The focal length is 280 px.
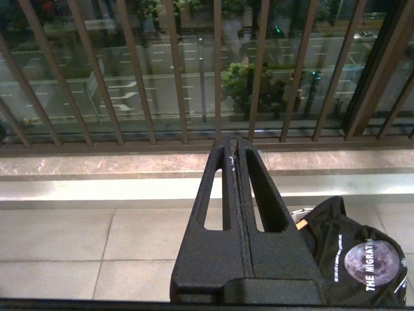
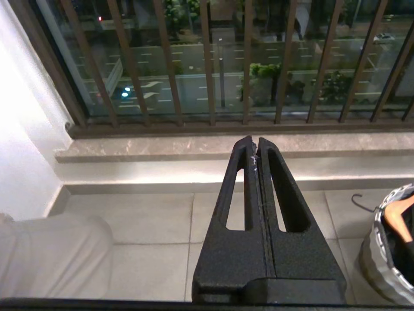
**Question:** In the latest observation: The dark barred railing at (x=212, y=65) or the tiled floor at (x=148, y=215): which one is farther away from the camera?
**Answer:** The tiled floor

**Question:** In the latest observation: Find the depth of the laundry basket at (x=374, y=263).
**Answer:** 80.7 centimeters

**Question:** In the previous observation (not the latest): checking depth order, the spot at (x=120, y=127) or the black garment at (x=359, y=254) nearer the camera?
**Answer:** The black garment at (x=359, y=254)

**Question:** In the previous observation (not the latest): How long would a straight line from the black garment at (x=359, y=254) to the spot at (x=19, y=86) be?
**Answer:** 119.6 centimeters

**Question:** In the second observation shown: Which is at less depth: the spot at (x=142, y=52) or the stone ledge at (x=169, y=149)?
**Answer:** The spot at (x=142, y=52)

